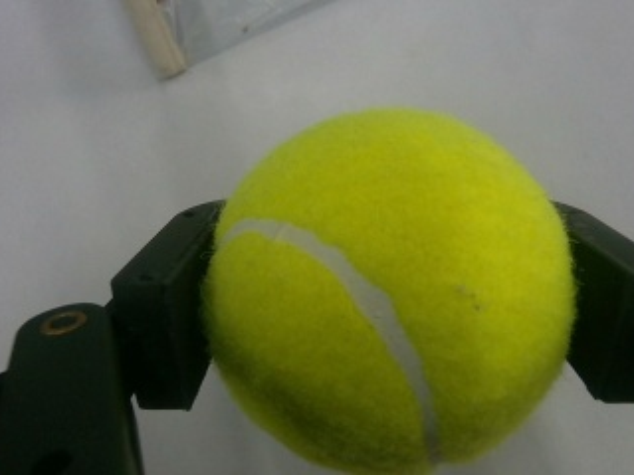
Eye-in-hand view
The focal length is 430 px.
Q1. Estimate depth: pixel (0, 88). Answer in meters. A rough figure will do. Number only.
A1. 0.17

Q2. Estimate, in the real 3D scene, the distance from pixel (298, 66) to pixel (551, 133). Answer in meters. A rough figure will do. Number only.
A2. 0.09

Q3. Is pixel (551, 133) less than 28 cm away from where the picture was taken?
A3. yes

